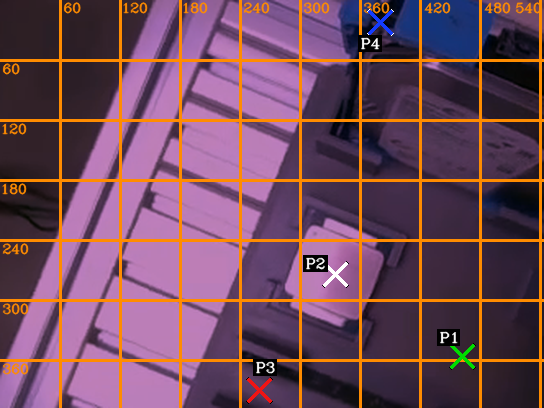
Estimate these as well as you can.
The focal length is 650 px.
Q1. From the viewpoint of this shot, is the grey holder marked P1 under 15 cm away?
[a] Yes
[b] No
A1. [b]

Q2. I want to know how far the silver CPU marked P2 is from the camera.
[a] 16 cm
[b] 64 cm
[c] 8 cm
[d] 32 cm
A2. [d]

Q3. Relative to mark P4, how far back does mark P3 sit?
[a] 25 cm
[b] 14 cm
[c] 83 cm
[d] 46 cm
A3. [b]

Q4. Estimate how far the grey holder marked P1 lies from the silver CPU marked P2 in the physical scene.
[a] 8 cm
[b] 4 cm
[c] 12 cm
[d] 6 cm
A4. [a]

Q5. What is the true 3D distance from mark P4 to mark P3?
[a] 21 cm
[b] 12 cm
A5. [a]

